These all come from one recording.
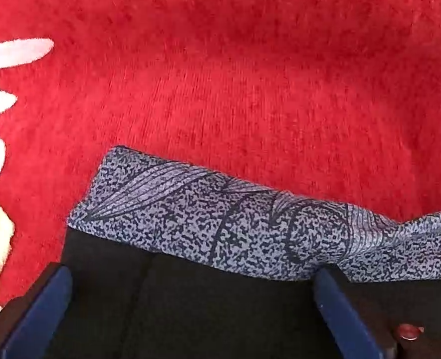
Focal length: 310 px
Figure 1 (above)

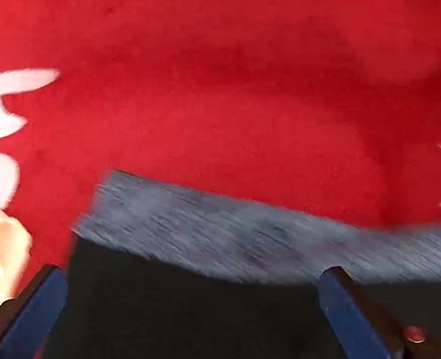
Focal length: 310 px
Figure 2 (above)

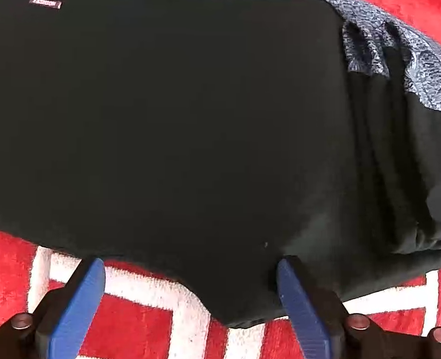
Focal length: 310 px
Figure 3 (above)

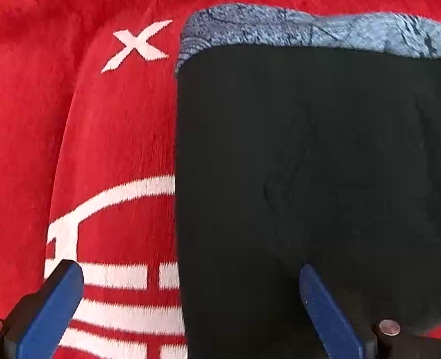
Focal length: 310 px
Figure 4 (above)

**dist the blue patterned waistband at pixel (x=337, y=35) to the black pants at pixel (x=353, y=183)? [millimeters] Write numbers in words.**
eighty-six millimetres

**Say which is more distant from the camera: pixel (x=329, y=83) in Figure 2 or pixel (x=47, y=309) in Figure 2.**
pixel (x=329, y=83) in Figure 2

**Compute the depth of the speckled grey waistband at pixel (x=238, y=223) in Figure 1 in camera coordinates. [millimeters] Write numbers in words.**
one hundred eighteen millimetres

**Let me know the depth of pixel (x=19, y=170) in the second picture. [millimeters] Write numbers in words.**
one hundred ninety-two millimetres

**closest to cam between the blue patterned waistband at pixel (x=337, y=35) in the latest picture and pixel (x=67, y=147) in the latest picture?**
the blue patterned waistband at pixel (x=337, y=35) in the latest picture

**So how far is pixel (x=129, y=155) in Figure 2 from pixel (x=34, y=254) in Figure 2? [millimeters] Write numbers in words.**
eighty-eight millimetres

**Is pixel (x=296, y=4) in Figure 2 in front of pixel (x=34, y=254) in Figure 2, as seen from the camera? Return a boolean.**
true

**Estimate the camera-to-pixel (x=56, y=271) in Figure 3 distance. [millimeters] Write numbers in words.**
one hundred fifty-four millimetres

